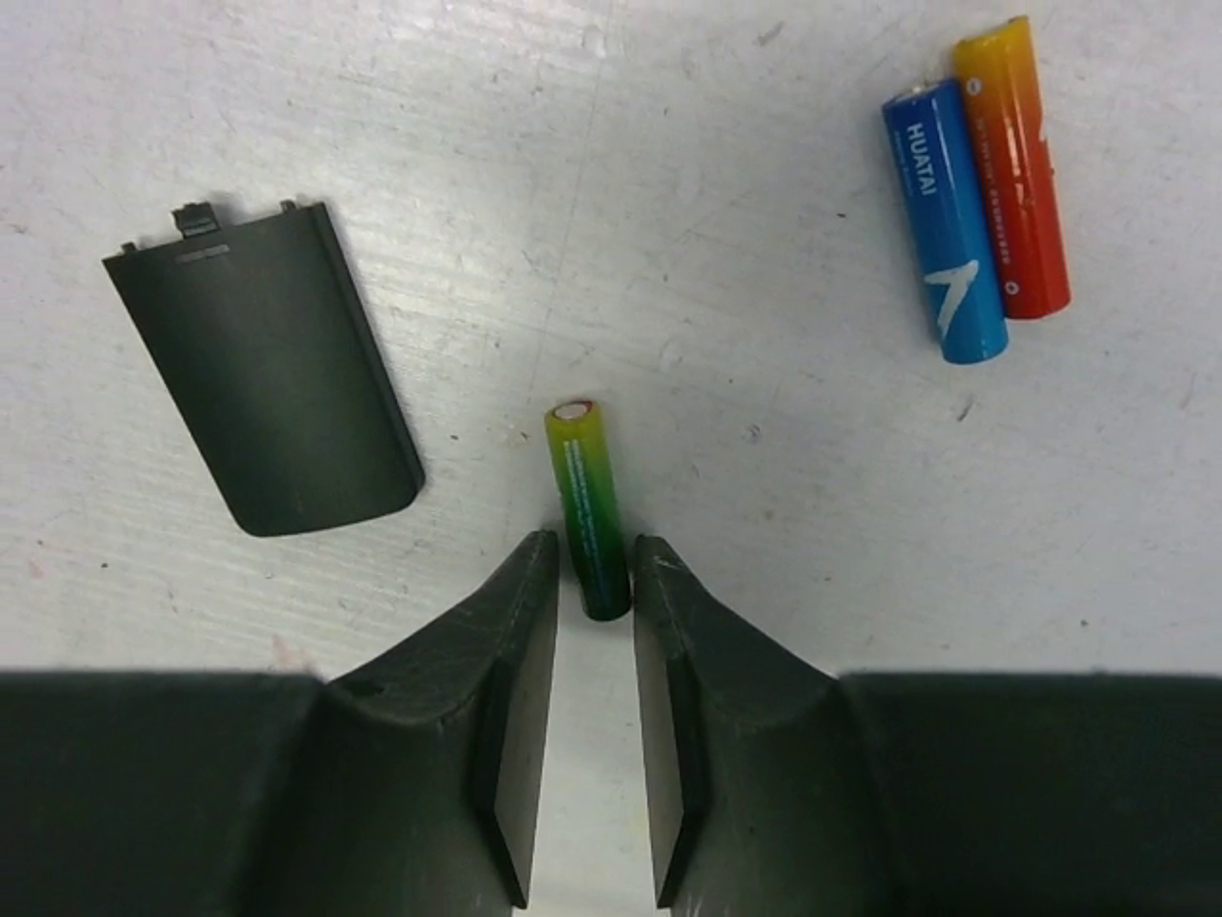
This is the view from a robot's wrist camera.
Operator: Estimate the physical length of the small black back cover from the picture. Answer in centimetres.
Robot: 6.0
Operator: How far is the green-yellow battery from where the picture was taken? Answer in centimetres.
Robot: 13.0
